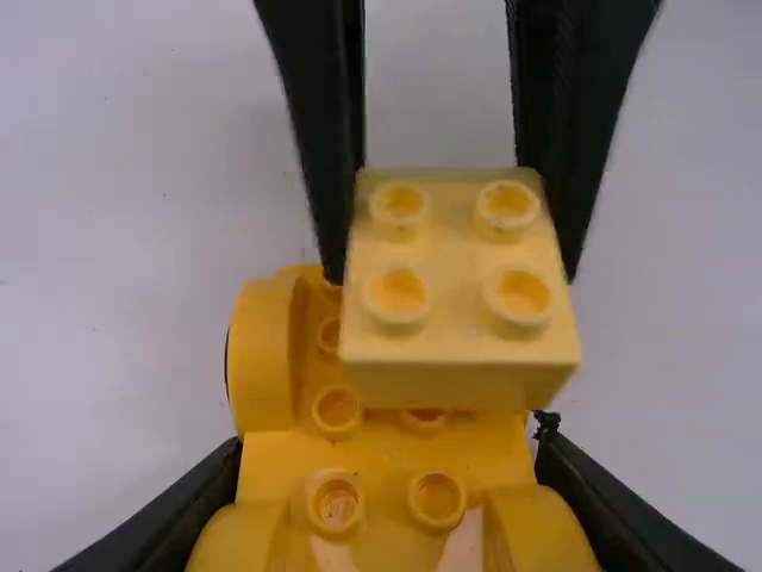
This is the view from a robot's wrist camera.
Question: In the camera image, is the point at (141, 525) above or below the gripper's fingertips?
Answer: below

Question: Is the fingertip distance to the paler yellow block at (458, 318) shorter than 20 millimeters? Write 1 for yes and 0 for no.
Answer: 0

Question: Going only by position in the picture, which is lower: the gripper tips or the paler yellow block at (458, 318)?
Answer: the gripper tips

